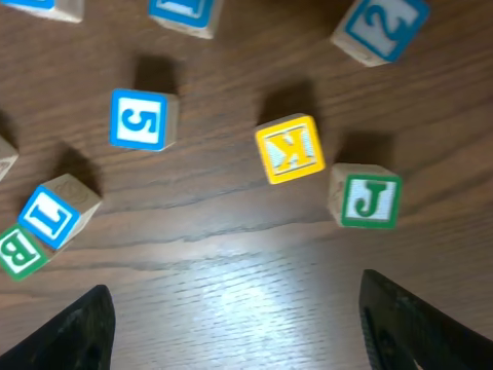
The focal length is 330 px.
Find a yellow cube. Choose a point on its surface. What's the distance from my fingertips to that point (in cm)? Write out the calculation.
Where the fingertips would meet: pixel (224, 305), depth ≈ 9.5 cm
Yellow cube: pixel (287, 137), depth ≈ 17.4 cm
Ahead = object depth - fingertip depth = 17.4 - 9.5 = 7.9 cm
Right of the fingertips ≈ 3.2 cm
Down from the fingertips ≈ -5.9 cm
Distance = √(ahead² + right² + down²) = √(7.9² + 3.2² + (-5.9)²) = 10.4 cm
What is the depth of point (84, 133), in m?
0.213
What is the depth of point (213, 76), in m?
0.199
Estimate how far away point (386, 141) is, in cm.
20.0
